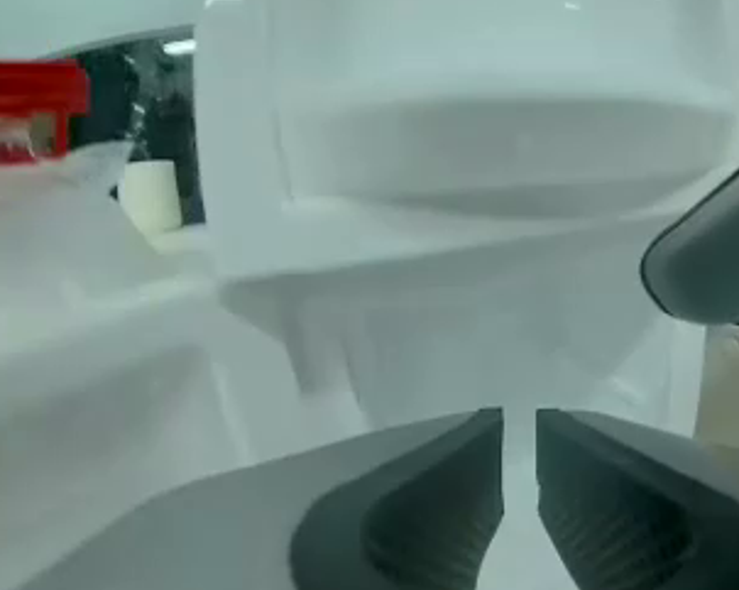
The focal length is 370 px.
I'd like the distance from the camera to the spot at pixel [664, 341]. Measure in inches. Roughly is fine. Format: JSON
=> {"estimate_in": 9}
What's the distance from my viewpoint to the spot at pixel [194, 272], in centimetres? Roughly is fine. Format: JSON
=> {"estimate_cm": 14}
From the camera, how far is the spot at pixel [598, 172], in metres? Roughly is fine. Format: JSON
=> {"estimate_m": 0.13}
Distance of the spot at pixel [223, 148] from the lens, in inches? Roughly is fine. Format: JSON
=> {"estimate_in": 5}
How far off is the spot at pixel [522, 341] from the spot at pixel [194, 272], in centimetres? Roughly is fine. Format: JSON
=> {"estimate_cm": 18}
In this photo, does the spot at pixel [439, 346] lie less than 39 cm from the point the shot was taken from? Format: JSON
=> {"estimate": true}
